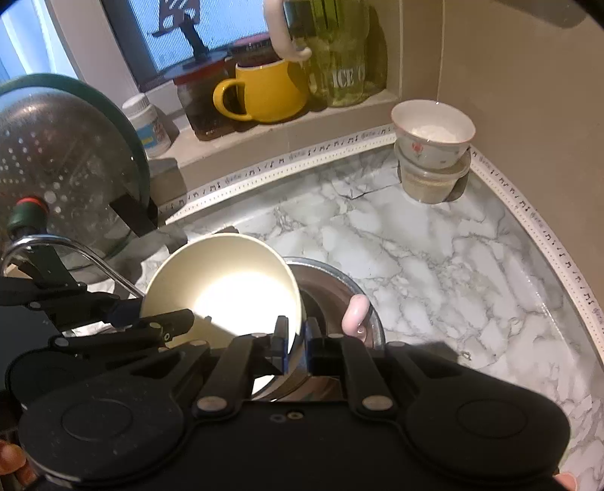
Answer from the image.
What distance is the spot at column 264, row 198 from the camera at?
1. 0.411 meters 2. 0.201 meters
1. 0.411 meters
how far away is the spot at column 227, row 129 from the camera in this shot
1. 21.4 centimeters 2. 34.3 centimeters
2. 34.3 centimeters
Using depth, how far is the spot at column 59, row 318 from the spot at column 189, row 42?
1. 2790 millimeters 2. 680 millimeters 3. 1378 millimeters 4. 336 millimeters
4. 336 millimeters
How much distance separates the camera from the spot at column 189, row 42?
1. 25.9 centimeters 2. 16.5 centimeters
1. 25.9 centimeters
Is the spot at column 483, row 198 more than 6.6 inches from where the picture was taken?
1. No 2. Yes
2. Yes
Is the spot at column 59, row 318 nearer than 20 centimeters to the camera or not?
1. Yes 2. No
1. Yes
